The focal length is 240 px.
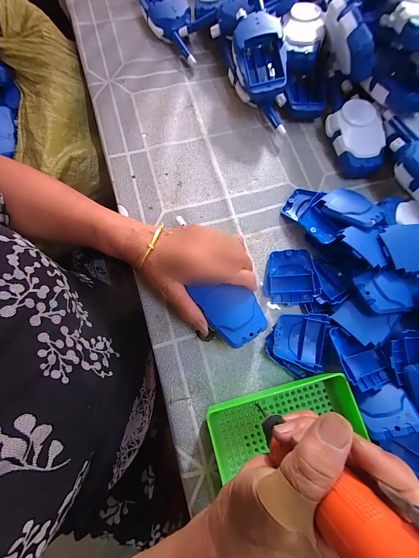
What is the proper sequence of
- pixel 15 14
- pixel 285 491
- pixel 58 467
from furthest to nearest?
pixel 15 14
pixel 58 467
pixel 285 491

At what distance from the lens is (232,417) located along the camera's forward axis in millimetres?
252

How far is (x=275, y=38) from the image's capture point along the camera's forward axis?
32.1 cm

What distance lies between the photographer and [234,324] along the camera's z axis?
0.255 meters

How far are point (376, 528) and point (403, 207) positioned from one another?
318 millimetres

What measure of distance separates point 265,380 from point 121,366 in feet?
0.546

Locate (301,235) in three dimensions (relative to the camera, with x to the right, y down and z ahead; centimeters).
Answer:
(11.7, -5.3, 31.9)

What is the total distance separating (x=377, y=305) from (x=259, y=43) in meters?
0.348

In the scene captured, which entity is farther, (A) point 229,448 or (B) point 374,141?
(B) point 374,141

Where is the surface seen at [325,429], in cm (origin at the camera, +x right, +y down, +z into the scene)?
(6.1, 8.0, 12.8)

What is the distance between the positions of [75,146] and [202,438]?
442 mm

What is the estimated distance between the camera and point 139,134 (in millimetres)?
354

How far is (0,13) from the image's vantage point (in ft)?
1.189

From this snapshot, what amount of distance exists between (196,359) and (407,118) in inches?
15.48

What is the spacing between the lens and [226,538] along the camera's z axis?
14.8cm

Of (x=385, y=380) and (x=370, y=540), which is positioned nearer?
(x=370, y=540)

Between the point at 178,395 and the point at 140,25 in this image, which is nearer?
the point at 178,395

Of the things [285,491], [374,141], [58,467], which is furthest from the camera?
[374,141]

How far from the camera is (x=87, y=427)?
0.647 feet

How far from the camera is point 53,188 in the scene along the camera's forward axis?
28.4 centimetres

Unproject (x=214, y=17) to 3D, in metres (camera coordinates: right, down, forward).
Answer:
(0.006, -0.365, 0.360)

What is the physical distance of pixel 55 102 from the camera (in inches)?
14.36

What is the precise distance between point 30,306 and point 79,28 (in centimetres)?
47.0
